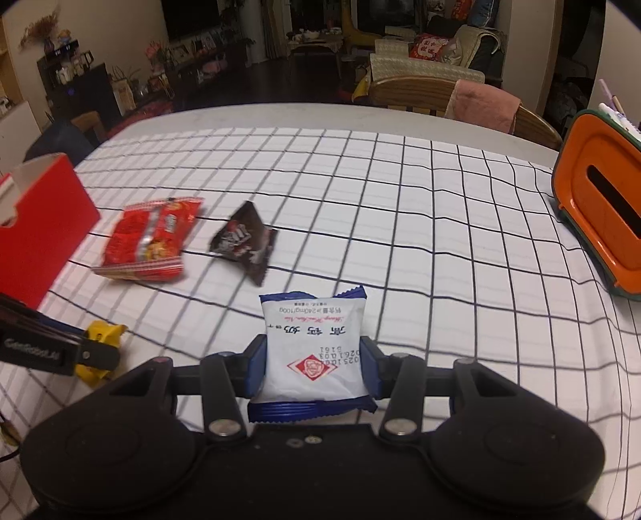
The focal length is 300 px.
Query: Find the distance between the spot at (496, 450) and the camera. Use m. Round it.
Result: approx. 0.04 meters
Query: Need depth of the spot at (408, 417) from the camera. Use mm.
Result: approx. 61 millimeters
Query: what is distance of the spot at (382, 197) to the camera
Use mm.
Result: approx. 299 millimeters
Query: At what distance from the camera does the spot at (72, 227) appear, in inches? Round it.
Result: approx. 11 inches
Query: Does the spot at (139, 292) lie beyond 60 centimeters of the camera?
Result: no
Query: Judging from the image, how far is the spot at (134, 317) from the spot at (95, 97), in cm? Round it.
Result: approx. 237 centimeters
